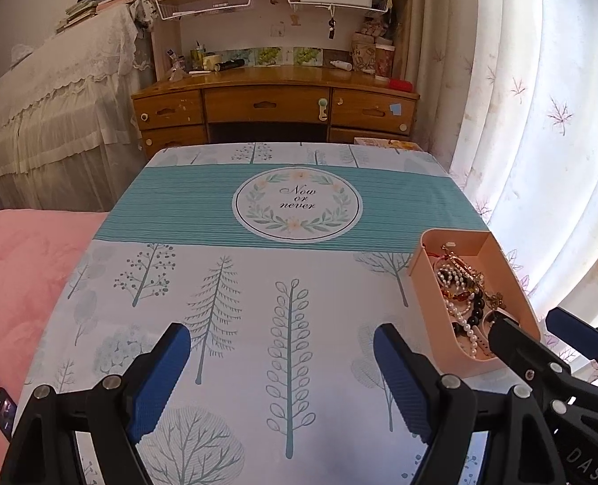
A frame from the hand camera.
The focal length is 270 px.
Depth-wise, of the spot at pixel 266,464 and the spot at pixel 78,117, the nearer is the spot at pixel 266,464.
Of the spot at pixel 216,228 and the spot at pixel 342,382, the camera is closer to the spot at pixel 342,382.
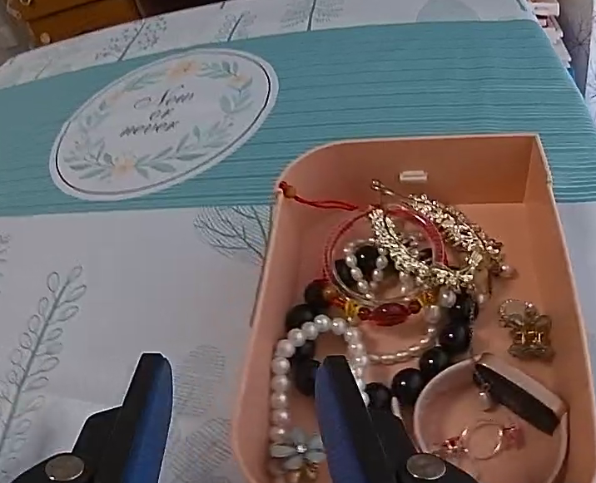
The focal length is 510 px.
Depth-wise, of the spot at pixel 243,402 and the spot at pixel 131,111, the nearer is the spot at pixel 243,402.
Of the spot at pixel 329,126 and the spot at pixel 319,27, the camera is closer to the spot at pixel 329,126.
